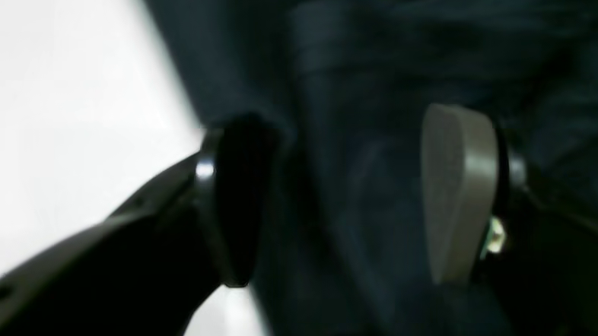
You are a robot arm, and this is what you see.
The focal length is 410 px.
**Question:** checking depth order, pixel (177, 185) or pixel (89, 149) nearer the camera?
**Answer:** Pixel (177, 185)

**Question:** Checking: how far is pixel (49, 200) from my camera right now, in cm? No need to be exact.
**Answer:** About 14 centimetres

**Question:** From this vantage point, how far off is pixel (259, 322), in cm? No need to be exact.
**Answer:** About 14 centimetres

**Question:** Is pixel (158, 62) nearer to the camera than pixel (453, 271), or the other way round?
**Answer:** Pixel (453, 271)

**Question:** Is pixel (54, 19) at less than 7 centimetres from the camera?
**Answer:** No

